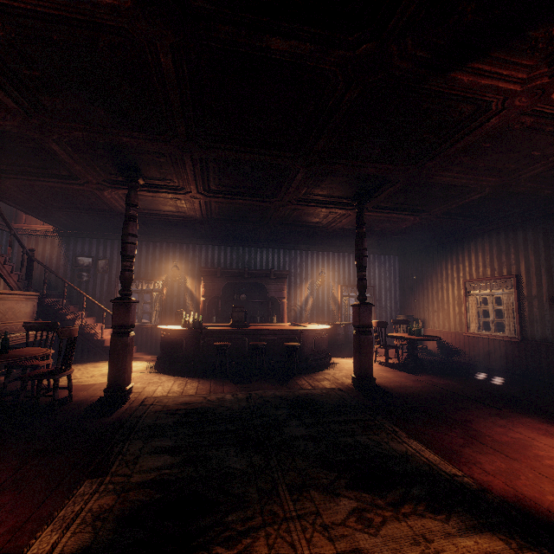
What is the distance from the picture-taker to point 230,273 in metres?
9.70

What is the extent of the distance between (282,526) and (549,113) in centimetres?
515

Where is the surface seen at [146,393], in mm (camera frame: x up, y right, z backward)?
(-2082, -2330, -4953)

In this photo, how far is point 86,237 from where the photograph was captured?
920 centimetres

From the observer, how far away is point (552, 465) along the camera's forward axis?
2.85 metres

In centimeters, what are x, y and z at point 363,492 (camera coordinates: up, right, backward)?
(-180, 72, -232)

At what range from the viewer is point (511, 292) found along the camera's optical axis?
278 inches

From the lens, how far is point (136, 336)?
30.3 ft

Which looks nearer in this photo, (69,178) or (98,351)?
(69,178)

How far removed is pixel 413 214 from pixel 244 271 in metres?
5.49

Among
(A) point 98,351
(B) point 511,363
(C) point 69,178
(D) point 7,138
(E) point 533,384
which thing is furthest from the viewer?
(A) point 98,351

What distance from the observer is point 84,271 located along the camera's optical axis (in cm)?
916

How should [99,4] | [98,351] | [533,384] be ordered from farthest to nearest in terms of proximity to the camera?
[98,351]
[533,384]
[99,4]

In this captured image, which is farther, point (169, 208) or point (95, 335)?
point (95, 335)

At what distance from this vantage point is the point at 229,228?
852 centimetres

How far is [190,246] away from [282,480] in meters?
8.63

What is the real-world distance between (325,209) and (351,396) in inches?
166

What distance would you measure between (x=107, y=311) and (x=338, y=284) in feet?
25.9

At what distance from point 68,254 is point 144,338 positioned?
12.1 feet

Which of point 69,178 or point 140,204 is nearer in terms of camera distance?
point 69,178

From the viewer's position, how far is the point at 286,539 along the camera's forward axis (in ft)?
6.05

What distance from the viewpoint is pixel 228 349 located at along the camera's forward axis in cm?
709

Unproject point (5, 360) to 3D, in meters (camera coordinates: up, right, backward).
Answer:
(-1.14, -3.71, -3.79)
